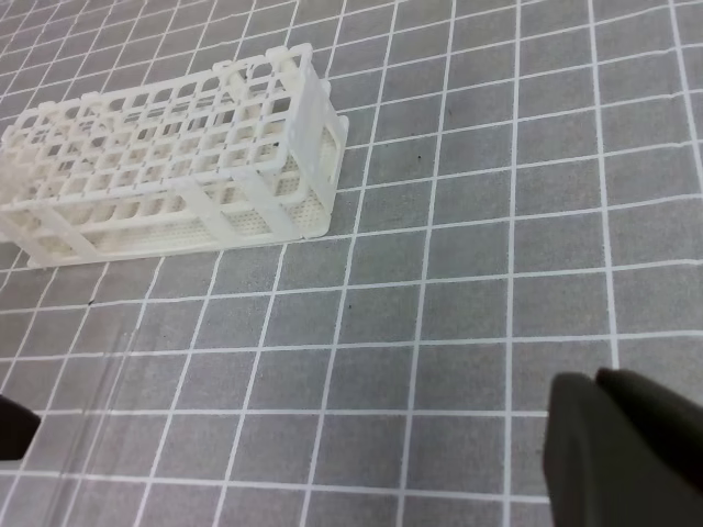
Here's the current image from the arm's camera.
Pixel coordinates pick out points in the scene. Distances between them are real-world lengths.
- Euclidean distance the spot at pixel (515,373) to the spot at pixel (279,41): 14 inches
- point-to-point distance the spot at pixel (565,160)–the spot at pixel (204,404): 10 inches
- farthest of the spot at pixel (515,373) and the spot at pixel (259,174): The spot at pixel (259,174)
